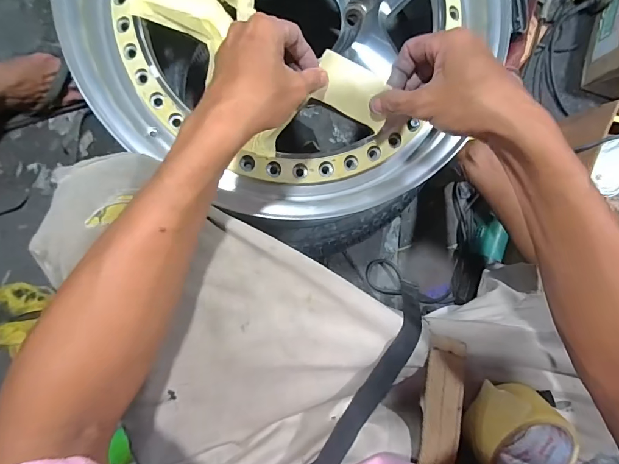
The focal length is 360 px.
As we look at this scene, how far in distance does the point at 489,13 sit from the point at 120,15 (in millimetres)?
405

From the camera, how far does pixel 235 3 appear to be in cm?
40.6

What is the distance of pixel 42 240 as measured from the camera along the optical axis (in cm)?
29.1

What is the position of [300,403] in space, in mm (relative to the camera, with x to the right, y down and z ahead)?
(-8, 159, 336)

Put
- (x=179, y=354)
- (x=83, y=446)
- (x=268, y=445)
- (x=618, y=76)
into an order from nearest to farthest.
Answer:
(x=83, y=446) → (x=179, y=354) → (x=268, y=445) → (x=618, y=76)

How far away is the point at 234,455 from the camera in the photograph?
33.2 centimetres

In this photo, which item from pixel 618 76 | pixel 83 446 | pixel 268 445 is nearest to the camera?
pixel 83 446

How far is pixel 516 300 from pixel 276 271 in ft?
1.041

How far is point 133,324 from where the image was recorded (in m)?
0.237

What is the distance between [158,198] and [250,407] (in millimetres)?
204

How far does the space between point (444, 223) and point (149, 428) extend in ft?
2.096

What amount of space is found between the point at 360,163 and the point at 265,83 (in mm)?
163

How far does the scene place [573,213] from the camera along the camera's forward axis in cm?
25.0

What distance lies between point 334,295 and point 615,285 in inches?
8.35

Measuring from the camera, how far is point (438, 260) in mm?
753

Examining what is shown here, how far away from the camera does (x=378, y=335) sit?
34.2 centimetres

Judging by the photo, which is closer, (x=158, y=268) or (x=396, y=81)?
(x=158, y=268)

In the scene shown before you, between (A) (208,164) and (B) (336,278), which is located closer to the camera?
(A) (208,164)

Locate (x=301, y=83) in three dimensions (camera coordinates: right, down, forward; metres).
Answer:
(-0.006, -0.125, 0.303)

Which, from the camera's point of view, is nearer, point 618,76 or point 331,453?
point 331,453

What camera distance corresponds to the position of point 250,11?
420mm

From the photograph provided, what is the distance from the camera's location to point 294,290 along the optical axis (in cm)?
33.0

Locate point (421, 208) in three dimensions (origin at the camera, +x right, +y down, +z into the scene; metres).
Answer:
(0.237, -0.050, 0.754)
